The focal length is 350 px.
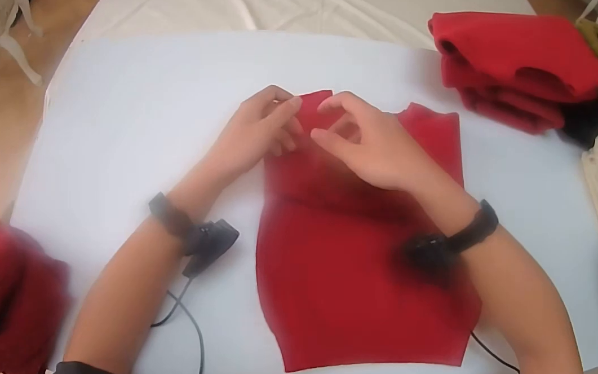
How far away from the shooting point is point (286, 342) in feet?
1.218

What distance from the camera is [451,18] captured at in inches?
18.96

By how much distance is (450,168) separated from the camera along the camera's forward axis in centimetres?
45.4

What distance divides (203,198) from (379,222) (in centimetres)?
20.8

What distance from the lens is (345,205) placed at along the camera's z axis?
419 mm

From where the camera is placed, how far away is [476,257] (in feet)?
1.047

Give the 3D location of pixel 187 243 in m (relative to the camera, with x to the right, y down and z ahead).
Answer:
(-0.117, 0.058, 0.348)

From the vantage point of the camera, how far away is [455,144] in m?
0.460

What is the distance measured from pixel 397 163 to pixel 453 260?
0.389 ft

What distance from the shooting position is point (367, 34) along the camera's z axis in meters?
1.051

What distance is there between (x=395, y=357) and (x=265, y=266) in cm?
19.2

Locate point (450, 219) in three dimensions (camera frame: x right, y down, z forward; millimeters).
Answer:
(156, 32, 332)

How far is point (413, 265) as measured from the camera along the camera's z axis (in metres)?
0.363

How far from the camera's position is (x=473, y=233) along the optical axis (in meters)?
0.317

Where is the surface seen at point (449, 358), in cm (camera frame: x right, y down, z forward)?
(18.8, 20.8, 36.2)
